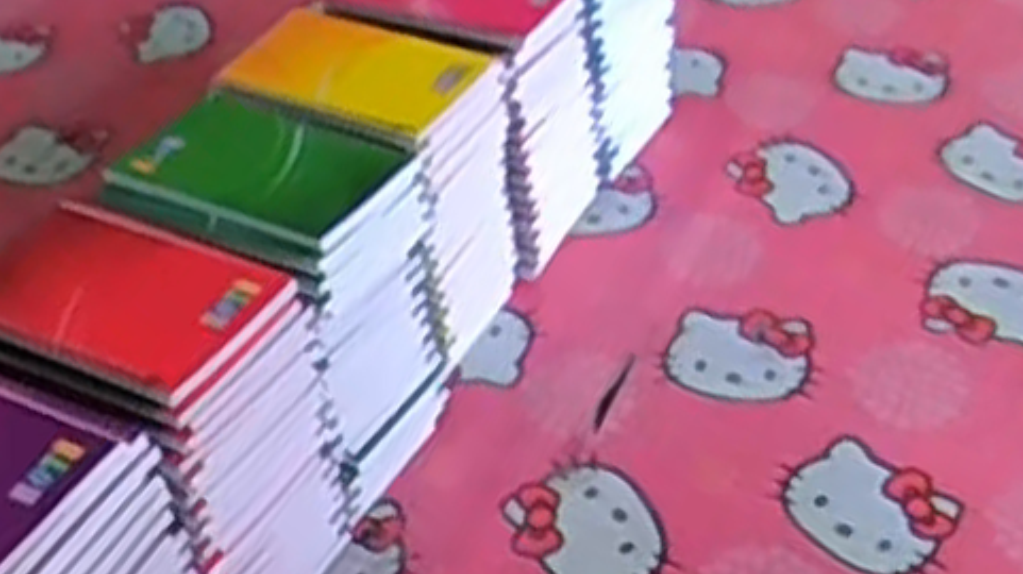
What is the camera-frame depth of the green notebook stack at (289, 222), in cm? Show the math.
Edge pixels: (168, 123), (425, 439)
True span across the view: about 20.5 cm
Span in the image = sqrt((425 - 168)^2 + (439 - 123)^2) = 407 px
Focal length: about 1460 px
Depth = focal length * true span / span in the image = 1460 * 20.5 / 407 = 73.5 cm
